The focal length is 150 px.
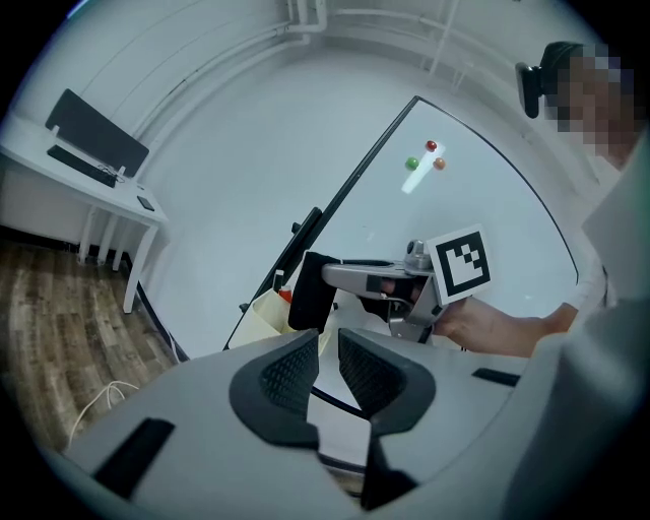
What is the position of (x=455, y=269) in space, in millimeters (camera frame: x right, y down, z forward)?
(120, 11, 118)

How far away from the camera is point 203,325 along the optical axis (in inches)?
12.39

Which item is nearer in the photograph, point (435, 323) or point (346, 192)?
point (435, 323)

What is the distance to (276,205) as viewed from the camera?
0.331m

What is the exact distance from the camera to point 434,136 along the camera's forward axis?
0.318m

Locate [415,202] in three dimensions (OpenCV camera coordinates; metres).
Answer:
(0.197, -0.123, 0.302)

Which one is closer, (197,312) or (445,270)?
(445,270)

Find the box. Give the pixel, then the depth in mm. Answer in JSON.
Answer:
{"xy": [262, 314], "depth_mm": 214}

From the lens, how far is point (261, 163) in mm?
354

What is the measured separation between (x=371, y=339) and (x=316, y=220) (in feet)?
0.865

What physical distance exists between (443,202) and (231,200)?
0.523 meters

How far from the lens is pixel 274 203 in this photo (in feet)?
1.089

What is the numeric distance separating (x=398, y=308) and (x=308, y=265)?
0.125 metres

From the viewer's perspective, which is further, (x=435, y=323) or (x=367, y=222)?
(x=367, y=222)

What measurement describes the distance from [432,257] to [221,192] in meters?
0.485

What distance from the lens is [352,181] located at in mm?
320

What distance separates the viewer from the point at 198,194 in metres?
0.371

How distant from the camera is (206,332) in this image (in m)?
0.312
